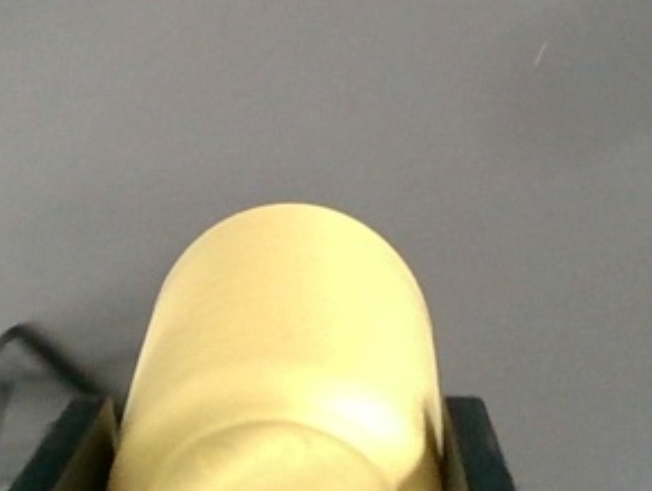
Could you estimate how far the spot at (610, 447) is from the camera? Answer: 0.553 metres
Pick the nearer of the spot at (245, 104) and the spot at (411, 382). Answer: the spot at (411, 382)
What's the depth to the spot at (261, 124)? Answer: 0.460 metres
